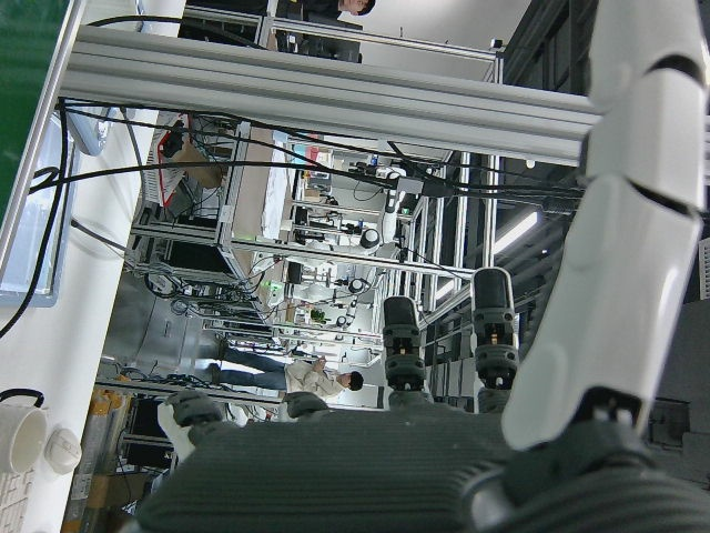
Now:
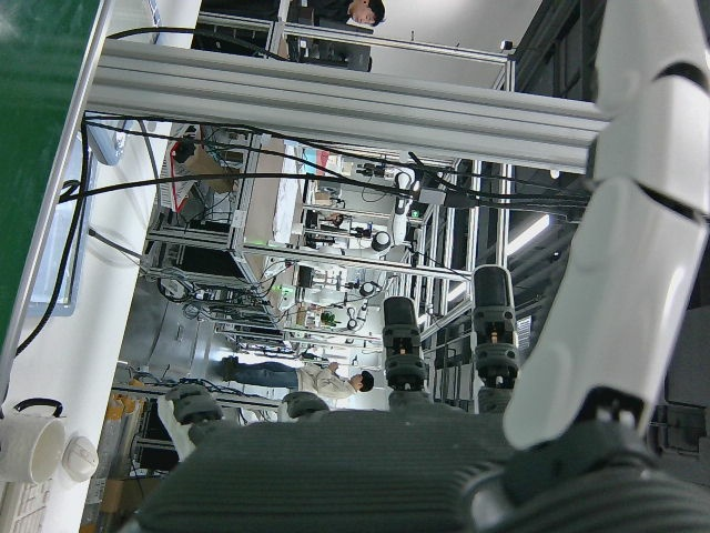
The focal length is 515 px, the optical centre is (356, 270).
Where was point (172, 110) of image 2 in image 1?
[153, 97]
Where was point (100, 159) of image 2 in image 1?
[82, 149]
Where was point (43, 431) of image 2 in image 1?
[24, 421]
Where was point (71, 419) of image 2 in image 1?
[53, 410]
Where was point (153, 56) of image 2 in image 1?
[135, 43]
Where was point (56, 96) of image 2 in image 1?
[28, 76]
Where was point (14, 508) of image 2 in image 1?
out of view
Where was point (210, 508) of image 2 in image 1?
on the gripper
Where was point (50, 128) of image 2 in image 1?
[22, 108]
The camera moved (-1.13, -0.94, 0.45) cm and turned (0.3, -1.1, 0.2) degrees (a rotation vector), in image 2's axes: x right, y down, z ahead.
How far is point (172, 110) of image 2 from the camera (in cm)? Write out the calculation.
Same point in image 1: (153, 97)
Lens distortion: small
With the camera's turn undone = (153, 97) rotated by (-0.3, 1.1, -0.2) degrees = (164, 102)
Parallax in x = 164 − 172 = -8 px, too small to triangulate
Depth ≈ 48.0 cm
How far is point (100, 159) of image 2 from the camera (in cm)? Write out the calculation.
Same point in image 1: (82, 149)
Lens distortion: small
With the camera's turn undone = (82, 149) rotated by (-0.3, 1.1, -0.2) degrees = (94, 154)
Parallax in x = 94 − 100 = -6 px, too small to triangulate
Depth ≈ 76.2 cm
